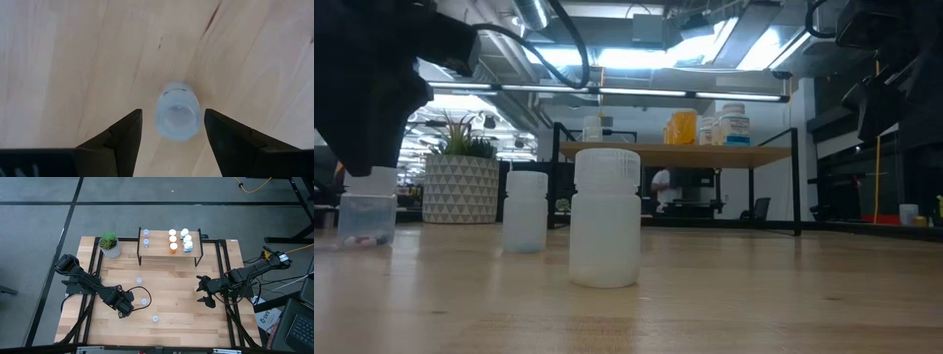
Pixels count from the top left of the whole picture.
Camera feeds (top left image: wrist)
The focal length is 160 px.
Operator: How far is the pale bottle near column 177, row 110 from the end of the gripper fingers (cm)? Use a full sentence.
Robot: The distance separating the pale bottle near column 177, row 110 from the fingertips is 0.7 centimetres.
